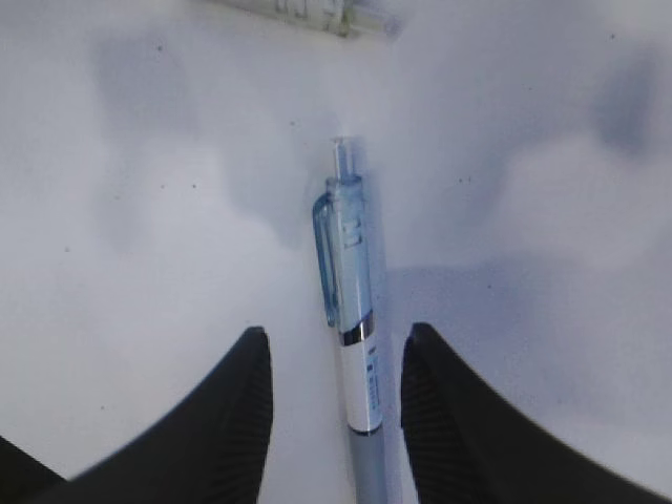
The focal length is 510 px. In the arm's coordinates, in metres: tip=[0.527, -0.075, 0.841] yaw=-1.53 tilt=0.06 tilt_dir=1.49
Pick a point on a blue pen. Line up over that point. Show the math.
Blue pen: at (350, 321)
Going straight down, the gripper lands at: (337, 269)
Offset right in the image: about 0.004 m
Offset up in the image: about -0.017 m
Image right, in the arm's axes = (cos(yaw), sin(yaw)) = (cos(-1.53), sin(-1.53)) = (0.041, -0.999)
Image up, in the arm's axes = (-sin(yaw), cos(yaw)) = (0.999, 0.041)
Move = offset right * image right + offset up * image up = 0.004 * (0.041, -0.999) + (-0.017) * (0.999, 0.041) = (-0.017, -0.005) m
Goal = tip + move = (0.527, -0.075) + (-0.017, -0.005) = (0.510, -0.080) m
Length of the move = sqrt((-0.017)^2 + (-0.005)^2) = 0.018 m
Lined up before moving (within 0.02 m)? 0.018 < 0.02, so yes
